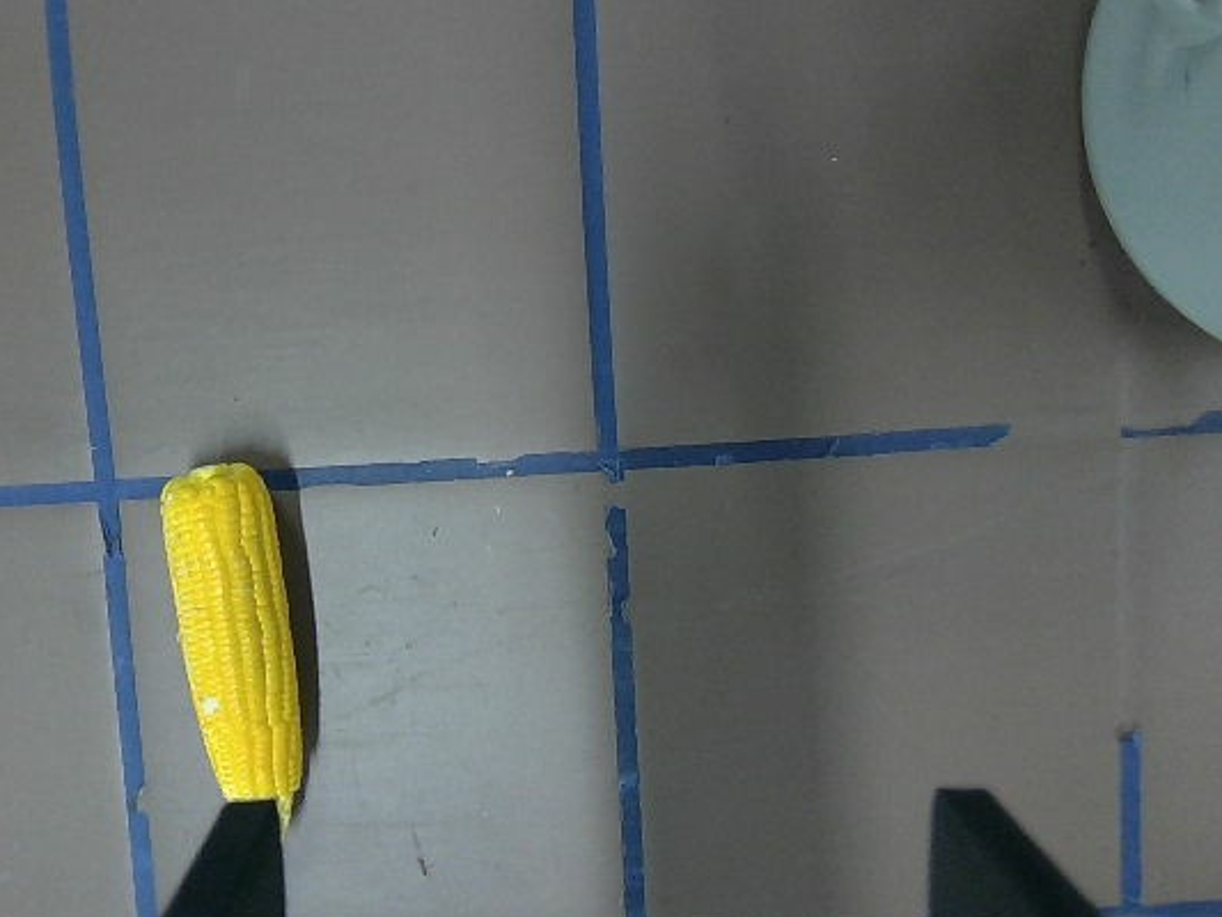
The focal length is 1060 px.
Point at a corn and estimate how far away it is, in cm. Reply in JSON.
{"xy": [221, 537], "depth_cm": 47.1}
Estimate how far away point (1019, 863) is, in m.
0.12
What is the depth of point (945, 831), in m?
0.14
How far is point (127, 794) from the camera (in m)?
0.53
